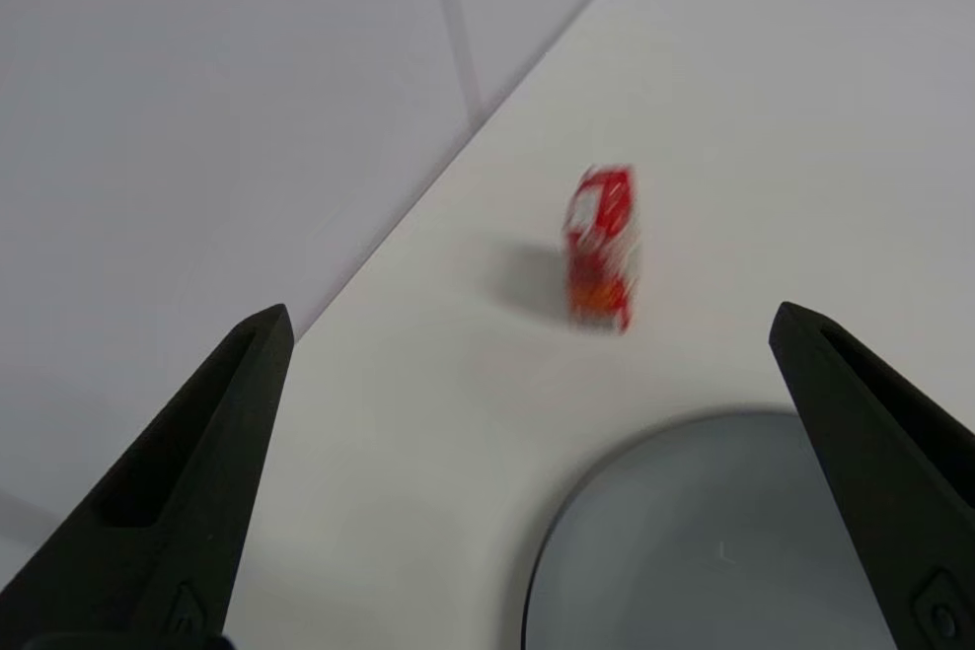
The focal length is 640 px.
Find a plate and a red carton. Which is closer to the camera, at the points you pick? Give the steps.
Plate: pixel (709, 552), depth ≈ 30.4 cm
Red carton: pixel (603, 247), depth ≈ 33.8 cm
Depths: 30.4 < 33.8
Closer: plate
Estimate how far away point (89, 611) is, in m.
0.063
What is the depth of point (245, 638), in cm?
32.8
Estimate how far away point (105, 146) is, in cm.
29.2
